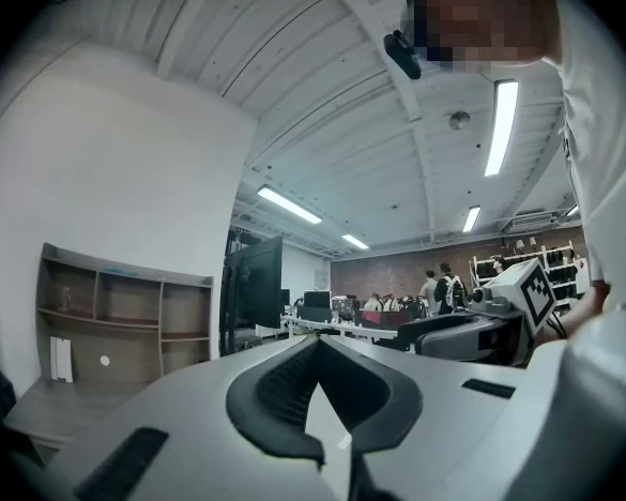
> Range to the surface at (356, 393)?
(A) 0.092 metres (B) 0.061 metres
(B) 0.061 metres
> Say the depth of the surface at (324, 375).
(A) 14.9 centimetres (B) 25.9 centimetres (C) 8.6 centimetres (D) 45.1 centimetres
(C) 8.6 centimetres
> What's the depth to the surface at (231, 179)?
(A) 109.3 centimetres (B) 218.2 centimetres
(A) 109.3 centimetres
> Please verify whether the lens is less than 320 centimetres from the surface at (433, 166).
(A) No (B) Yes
(B) Yes
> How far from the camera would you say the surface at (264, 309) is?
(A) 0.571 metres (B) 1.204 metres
(B) 1.204 metres
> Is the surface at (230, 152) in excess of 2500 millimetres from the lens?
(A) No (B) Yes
(A) No
